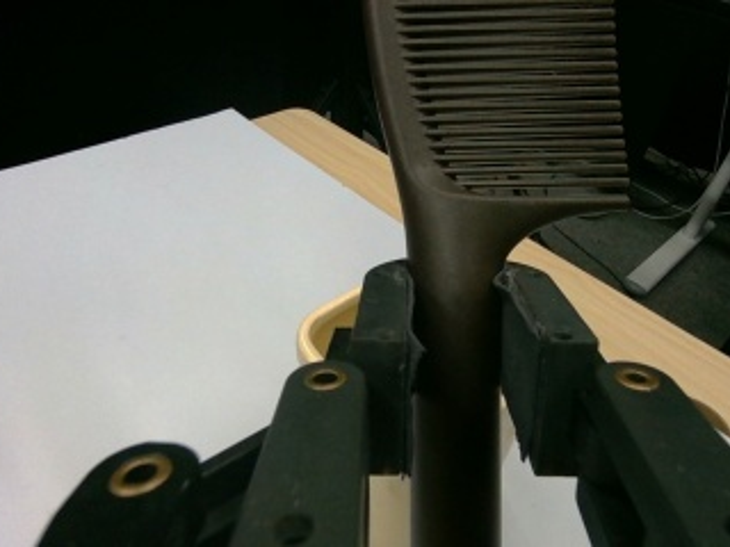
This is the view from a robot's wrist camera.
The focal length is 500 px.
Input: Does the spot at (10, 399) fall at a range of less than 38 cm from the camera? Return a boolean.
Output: true
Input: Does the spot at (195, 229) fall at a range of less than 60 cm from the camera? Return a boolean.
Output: true
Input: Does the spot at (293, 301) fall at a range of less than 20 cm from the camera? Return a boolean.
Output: false
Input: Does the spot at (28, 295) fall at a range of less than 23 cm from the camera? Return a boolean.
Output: false
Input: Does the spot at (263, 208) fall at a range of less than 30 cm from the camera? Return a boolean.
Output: false
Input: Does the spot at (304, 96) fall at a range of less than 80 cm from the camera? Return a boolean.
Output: false
